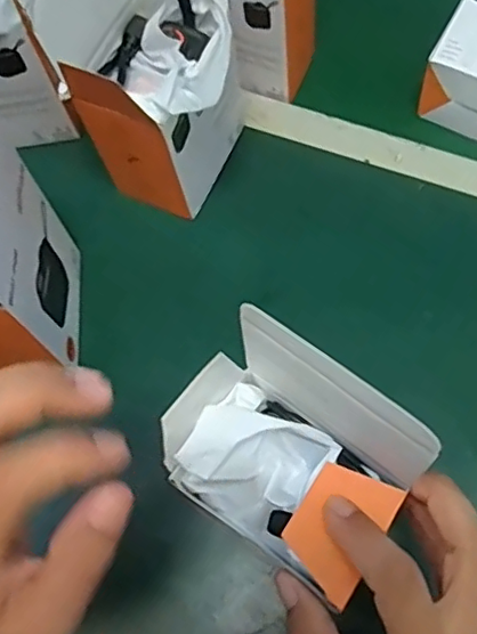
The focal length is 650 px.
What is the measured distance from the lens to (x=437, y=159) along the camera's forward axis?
489 mm

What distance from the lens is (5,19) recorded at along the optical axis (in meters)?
0.413

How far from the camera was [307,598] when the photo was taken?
29.1 cm

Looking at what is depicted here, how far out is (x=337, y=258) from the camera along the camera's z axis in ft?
1.611

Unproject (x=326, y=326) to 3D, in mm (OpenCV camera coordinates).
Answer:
(69, 7, 485)

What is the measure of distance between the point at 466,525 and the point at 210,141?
0.315m

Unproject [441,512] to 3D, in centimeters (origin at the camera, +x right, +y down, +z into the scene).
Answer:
(9.0, 8.6, 27.6)

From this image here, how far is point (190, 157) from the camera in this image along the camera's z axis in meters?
0.444

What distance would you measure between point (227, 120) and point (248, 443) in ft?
0.917

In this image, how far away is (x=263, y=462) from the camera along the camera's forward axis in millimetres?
300

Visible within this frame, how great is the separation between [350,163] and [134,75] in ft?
0.570

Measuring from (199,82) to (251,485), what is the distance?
0.800 feet

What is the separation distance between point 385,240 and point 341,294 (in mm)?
54

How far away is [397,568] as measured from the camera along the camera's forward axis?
256 mm

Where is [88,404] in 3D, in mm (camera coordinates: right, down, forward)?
(-54, 32, 248)

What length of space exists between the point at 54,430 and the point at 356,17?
28.67 inches

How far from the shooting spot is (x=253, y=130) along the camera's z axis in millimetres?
510

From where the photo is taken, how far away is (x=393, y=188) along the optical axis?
0.485 metres
